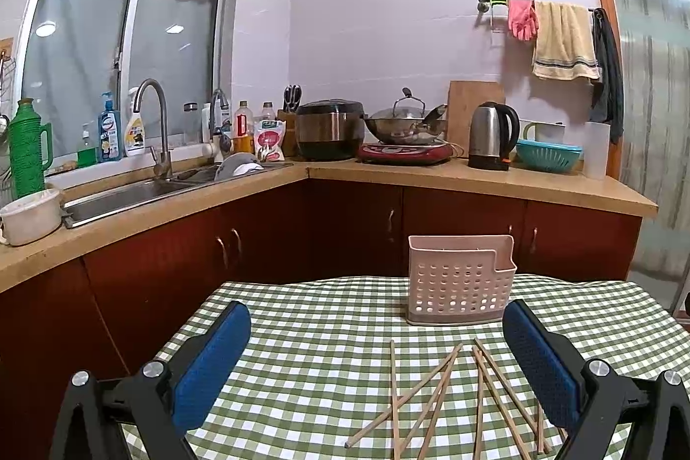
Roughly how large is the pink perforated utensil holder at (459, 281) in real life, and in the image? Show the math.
Actual size ≈ 15.9 cm
Edges: (461, 235), (461, 325)
Size in pixels = 325 - 235 = 90 px
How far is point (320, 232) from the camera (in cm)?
111.3
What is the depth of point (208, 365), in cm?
7.7
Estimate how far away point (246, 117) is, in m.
1.200
